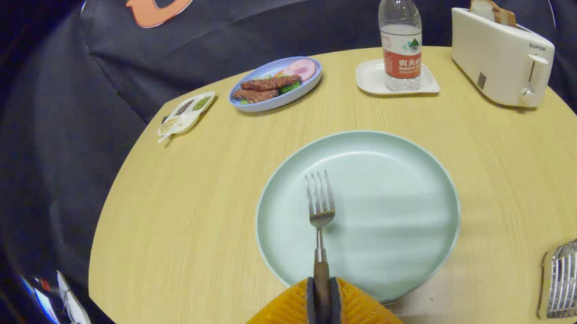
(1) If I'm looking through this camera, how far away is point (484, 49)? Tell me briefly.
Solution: It's about 19.6 cm away.
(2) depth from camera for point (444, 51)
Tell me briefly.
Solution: Approximately 40.0 cm.
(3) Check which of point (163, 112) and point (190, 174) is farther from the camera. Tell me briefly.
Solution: Point (163, 112), I'd say.
